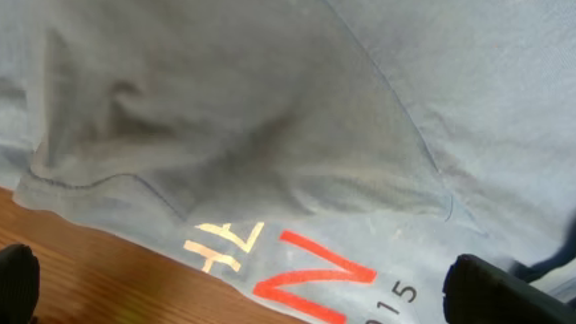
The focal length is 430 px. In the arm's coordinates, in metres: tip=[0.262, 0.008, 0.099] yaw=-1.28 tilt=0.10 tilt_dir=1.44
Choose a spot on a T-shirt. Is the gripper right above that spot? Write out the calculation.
T-shirt: pixel (341, 63)
Going straight down, the gripper lands at: (265, 104)
Gap right in the picture ≈ 0.031 m
Gap up in the picture ≈ 0.019 m
Picture right, in the arm's axes = (cos(yaw), sin(yaw)) = (cos(-1.28), sin(-1.28)) = (0.287, -0.958)
Picture up, in the arm's axes = (-sin(yaw), cos(yaw)) = (0.958, 0.287)
Move = gap right × picture right + gap up × picture up = 0.031 × (0.287, -0.958) + 0.019 × (0.958, 0.287) = (0.027, -0.024) m
New position = tip + move = (0.262, 0.008) + (0.027, -0.024) = (0.289, -0.016) m
Length of the move = √(0.027² + (-0.024)²) = 0.036 m
Lined up (within 0.02 m)? 0.036 ≥ 0.02, so no
